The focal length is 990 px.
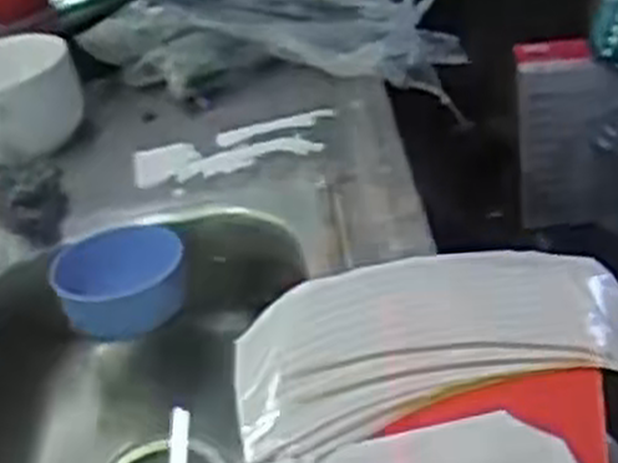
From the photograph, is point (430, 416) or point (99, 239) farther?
point (99, 239)

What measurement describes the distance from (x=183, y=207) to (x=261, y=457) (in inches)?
14.12

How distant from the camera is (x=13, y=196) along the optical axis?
867 millimetres

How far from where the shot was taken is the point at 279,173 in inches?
36.15

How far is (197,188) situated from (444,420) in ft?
1.317

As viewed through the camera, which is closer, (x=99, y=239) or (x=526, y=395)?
(x=526, y=395)

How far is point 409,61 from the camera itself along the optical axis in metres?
1.095

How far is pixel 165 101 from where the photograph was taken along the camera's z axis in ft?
3.432

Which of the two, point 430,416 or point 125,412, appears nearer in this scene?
point 430,416

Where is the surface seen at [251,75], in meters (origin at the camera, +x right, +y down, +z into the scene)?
(-0.061, -0.167, 1.088)

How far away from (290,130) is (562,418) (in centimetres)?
46.9

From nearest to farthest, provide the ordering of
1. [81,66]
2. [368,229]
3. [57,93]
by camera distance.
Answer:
[368,229], [57,93], [81,66]

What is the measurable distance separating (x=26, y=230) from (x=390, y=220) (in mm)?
319

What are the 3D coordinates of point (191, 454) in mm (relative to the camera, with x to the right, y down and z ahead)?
(-93, 178, 788)

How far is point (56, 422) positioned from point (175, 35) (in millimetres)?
428

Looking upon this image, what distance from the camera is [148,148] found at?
100.2cm

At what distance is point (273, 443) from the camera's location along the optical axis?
60.9cm

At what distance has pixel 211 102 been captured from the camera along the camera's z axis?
104.2cm

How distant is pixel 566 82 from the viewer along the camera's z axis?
2033mm

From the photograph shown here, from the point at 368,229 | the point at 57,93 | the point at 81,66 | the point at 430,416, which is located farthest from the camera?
the point at 81,66

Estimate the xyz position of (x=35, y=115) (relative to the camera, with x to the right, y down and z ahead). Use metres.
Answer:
(-0.283, -0.120, 1.067)

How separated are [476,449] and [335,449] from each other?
84 millimetres

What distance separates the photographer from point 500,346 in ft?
2.125
